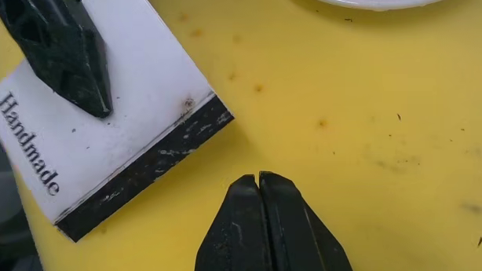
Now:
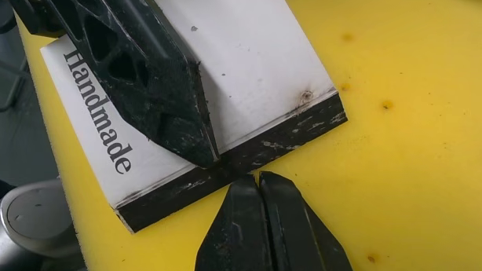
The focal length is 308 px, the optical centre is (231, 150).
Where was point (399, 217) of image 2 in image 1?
[261, 162]
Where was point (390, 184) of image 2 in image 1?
[257, 140]
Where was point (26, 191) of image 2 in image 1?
out of view
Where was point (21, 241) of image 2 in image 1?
out of view
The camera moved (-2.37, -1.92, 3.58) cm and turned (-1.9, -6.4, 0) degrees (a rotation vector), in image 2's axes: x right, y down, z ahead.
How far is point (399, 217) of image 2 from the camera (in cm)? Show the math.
Same point in image 1: (261, 162)
Lens distortion: small
Corrected for the turn = (261, 162) rotated by (1.9, 6.4, 0) degrees = (296, 152)
Disparity in x = 296 − 399 = -103 px
Pixels from centre = 296 − 231 = 65 px
Depth = (focal length × move right − pixels from centre × move ahead) / disparity = (308 × (-2.37) − 65 × 3.58) / (-103) = (-729.96 − 232.7) / (-103) = -962.66 / (-103) = 9.3 cm
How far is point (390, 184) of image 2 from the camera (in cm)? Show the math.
Same point in image 1: (257, 140)
Lens distortion: small
Corrected for the turn = (257, 140) rotated by (1.9, 6.4, 0) degrees = (292, 130)
Disparity in x = 292 − 390 = -98 px
Pixels from centre = 292 − 231 = 61 px
Depth = (focal length × move right − pixels from centre × move ahead) / disparity = (308 × (-2.37) − 61 × 3.58) / (-98) = (-729.96 − 218.38) / (-98) = -948.34 / (-98) = 9.7 cm
